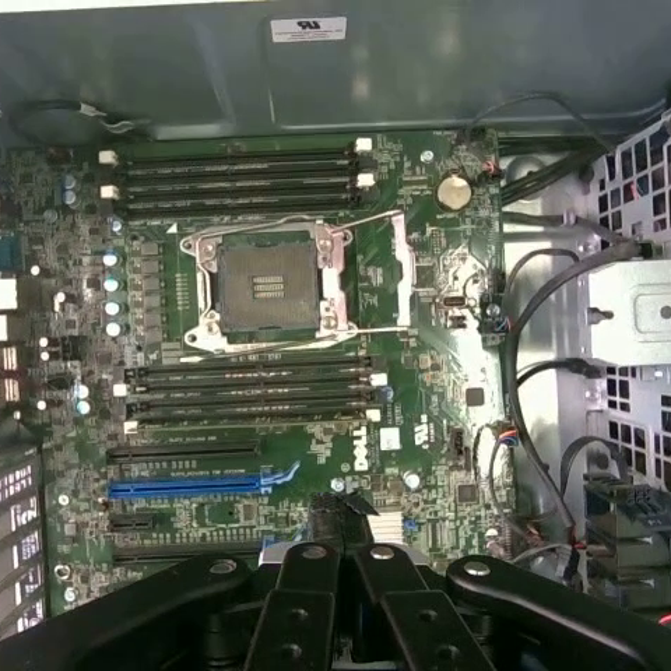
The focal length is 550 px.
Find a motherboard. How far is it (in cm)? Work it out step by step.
Location: (263, 325)
Opposite edges: (2, 383), (496, 348)
Span in the image = sqrt((496 - 2)^2 + (383 - 348)^2) = 495 px
Physical span ≈ 29.1 cm
Distance from the camera = focal length * physical span / span in the image = 550 * 29.1 / 495 = 32.3 cm
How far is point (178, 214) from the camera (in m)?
0.33
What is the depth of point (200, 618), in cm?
9.4
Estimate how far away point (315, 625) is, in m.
0.08
